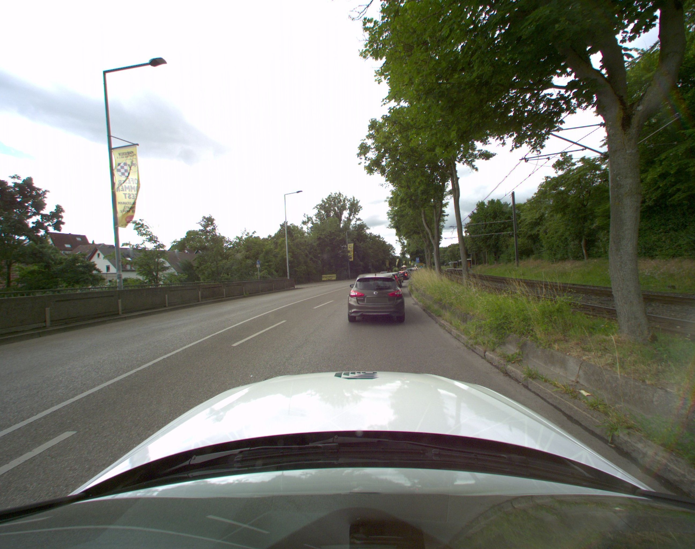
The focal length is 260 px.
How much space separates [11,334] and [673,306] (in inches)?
746

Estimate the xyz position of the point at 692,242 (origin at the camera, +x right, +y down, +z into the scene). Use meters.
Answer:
(19.09, -1.69, 14.62)

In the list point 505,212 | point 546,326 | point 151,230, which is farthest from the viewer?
point 505,212

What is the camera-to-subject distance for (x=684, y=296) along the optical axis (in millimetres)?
10179

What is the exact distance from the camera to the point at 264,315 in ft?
31.3

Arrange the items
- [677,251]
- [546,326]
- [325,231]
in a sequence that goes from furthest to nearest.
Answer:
[325,231] > [677,251] > [546,326]

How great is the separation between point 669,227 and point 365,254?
176ft

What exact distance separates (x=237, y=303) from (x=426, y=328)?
34.4ft

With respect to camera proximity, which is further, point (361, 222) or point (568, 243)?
point (361, 222)

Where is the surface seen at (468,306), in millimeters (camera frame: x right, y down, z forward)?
(3029, 874, 6784)

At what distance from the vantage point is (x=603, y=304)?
9.82m

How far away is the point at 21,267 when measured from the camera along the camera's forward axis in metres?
14.3

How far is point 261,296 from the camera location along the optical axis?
1836cm

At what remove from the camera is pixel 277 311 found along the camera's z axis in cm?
1050

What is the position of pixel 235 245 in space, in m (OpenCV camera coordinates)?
(-17.25, -3.93, 38.28)

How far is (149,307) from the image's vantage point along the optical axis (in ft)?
35.2

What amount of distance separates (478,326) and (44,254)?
18.9 meters

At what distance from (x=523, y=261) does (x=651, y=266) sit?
23018mm

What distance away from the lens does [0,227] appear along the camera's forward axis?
12381 mm

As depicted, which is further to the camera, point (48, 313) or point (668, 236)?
point (668, 236)

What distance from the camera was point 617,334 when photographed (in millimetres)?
3816

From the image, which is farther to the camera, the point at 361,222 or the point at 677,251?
the point at 361,222

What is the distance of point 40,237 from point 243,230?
2426cm
